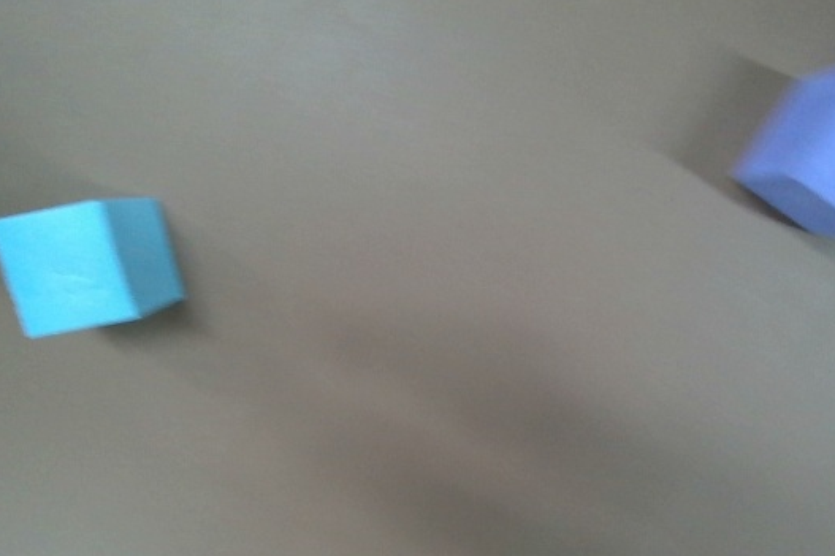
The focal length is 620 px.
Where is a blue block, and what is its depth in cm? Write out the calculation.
Pixel: (86, 265)
Edges: (74, 205), (98, 326)
Span in pixels = √((98 - 74)² + (326 - 205)²) = 123 px
True span ≈ 6.1 cm
Distance from the camera = focal length × true span / span in pixels = 620 × 6.1 / 123 = 30.7 cm
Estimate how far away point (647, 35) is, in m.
0.328
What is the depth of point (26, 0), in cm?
32.9
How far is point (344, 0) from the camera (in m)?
0.327
